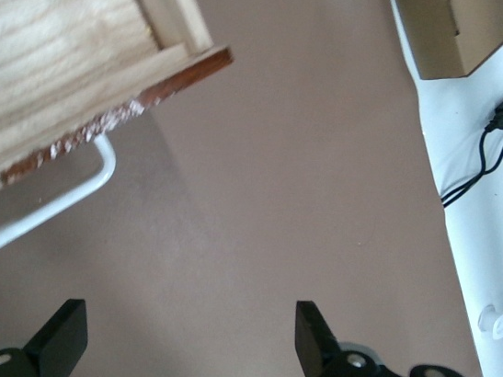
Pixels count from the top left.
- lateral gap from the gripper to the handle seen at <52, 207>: Left 0.14 m.
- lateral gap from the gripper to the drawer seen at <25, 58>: Left 0.10 m.
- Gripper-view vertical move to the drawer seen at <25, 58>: Up.
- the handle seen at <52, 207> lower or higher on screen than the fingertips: Higher.
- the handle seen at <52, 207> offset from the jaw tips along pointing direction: 0.18 m.
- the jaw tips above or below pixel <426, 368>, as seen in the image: Above.
